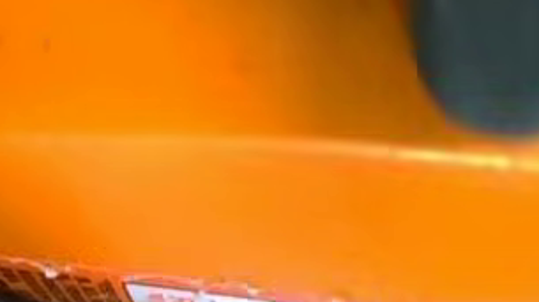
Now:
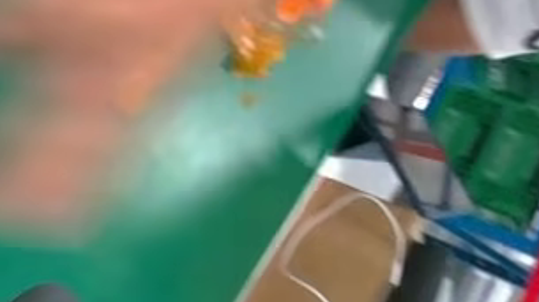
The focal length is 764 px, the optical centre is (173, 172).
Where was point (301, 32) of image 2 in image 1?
hidden
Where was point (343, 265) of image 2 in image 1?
out of view
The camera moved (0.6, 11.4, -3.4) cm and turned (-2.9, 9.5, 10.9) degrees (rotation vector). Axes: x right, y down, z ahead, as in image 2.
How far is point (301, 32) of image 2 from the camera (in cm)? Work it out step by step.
In image 1: hidden, so can't triangulate
Depth ~ 71.9 cm
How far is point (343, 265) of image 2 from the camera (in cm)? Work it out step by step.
In image 1: out of view, so can't triangulate
Depth ~ 83.4 cm
